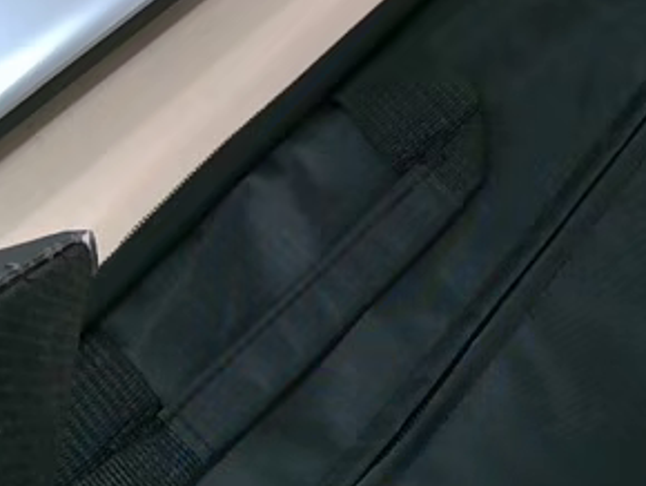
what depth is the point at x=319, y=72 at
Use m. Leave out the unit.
0.281

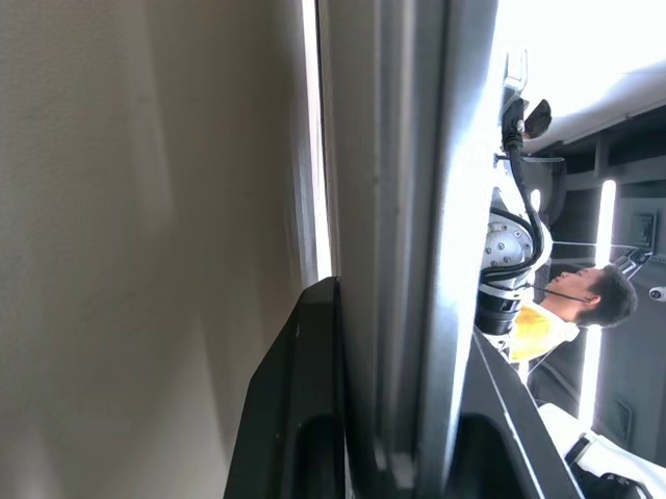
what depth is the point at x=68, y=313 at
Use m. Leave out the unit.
0.072

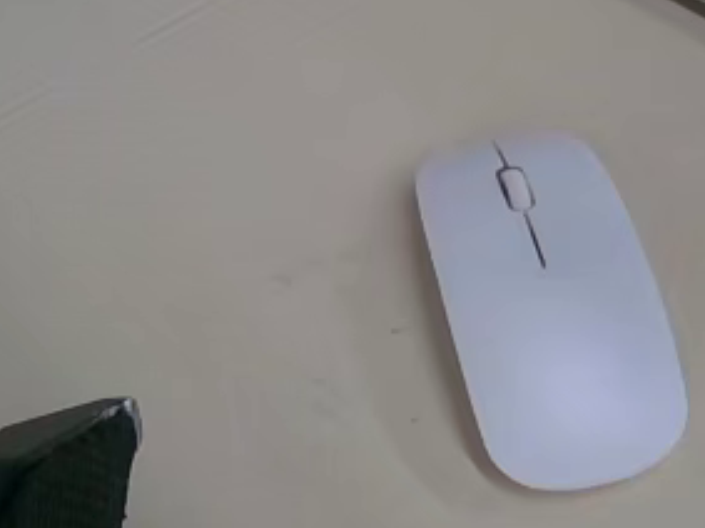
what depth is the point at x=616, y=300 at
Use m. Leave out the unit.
0.243

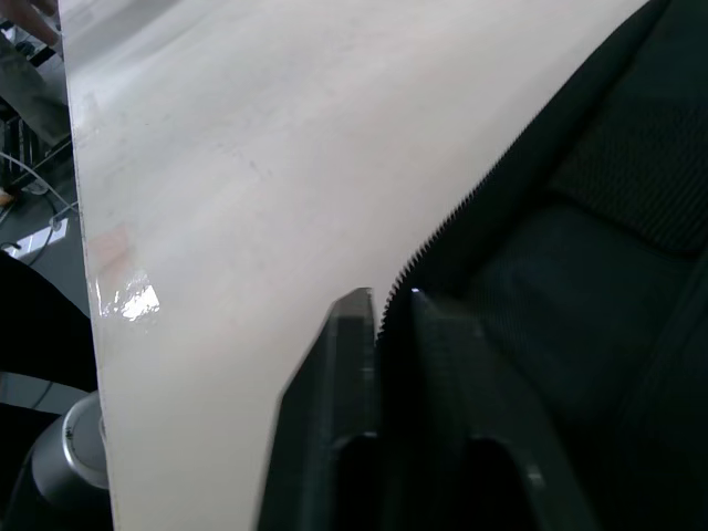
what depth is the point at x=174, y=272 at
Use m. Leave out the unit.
0.176

